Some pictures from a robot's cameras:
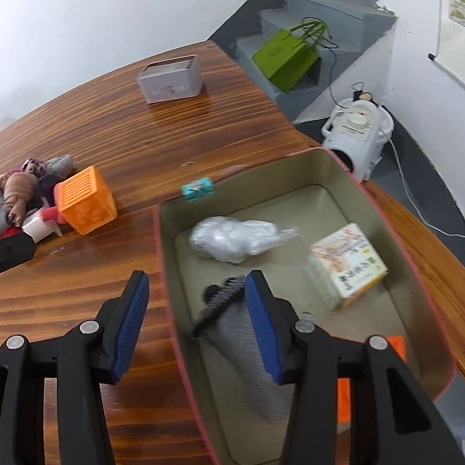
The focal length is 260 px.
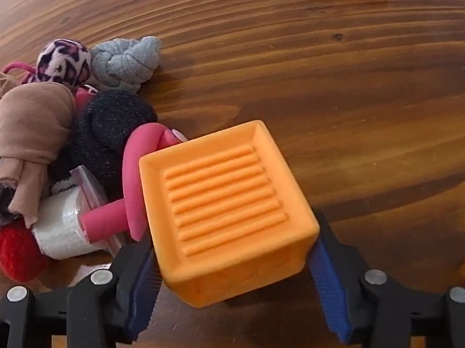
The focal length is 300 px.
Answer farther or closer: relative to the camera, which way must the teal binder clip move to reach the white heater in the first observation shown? farther
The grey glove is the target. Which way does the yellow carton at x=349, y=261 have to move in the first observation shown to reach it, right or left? left
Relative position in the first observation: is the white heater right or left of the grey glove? right
